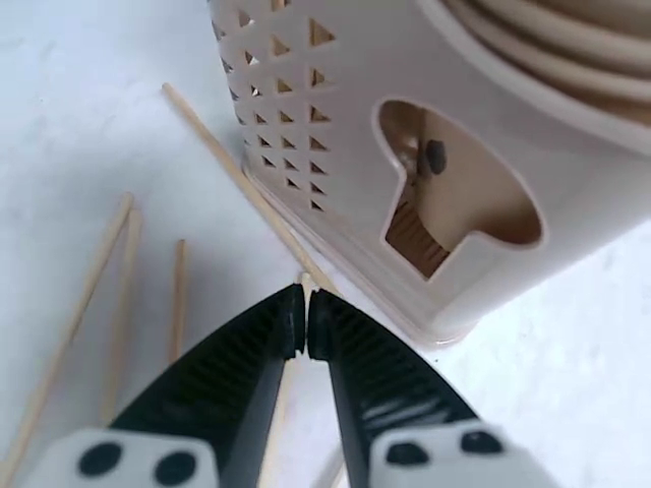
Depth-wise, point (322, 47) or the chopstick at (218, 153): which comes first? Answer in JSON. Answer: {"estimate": "point (322, 47)"}
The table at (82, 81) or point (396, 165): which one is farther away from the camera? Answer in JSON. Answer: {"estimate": "table at (82, 81)"}
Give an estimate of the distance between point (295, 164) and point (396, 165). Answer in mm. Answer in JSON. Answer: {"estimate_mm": 61}
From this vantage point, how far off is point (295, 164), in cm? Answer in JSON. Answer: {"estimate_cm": 17.9}
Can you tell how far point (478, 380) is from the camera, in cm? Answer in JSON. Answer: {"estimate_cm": 20.5}
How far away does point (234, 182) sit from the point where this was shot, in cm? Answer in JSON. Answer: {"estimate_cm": 23.9}
